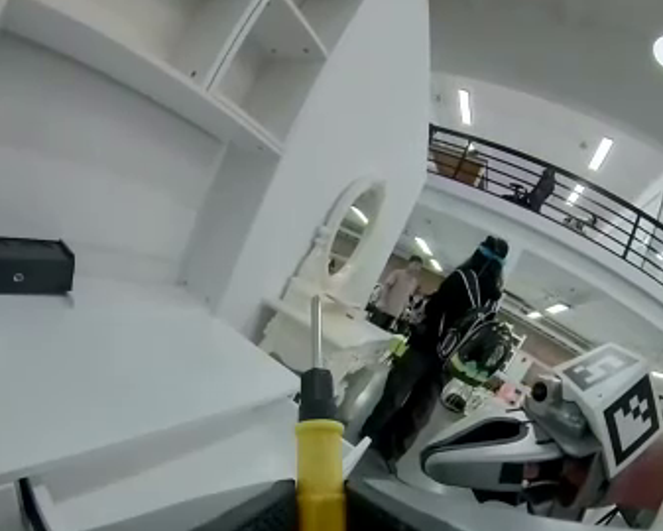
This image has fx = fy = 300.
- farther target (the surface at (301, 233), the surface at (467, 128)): surface at (467, 128)
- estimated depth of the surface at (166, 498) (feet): 1.1
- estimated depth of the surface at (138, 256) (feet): 2.6
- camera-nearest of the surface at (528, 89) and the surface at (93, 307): surface at (93, 307)
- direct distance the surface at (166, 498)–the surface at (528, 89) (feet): 18.0
